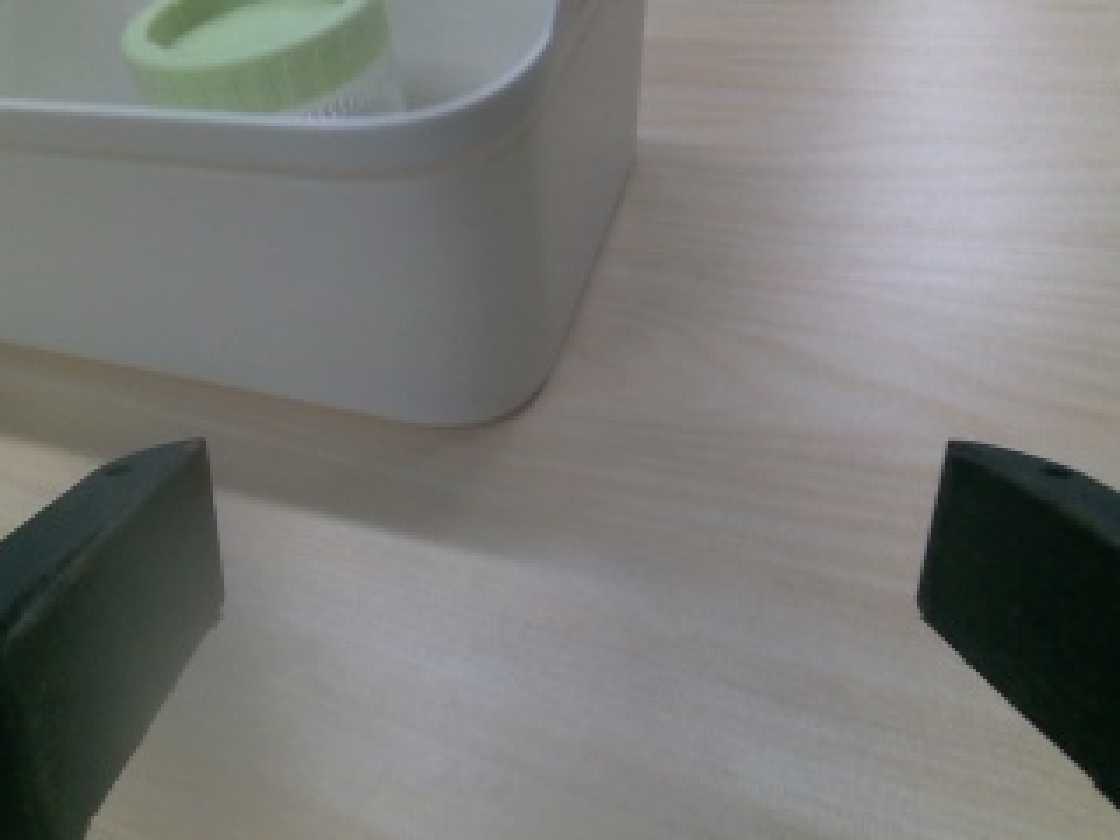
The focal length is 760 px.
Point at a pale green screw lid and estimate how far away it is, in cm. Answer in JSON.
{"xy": [225, 54], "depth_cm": 20.7}
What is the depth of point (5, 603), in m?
0.06
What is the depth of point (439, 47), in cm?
29.8
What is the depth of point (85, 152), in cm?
16.3
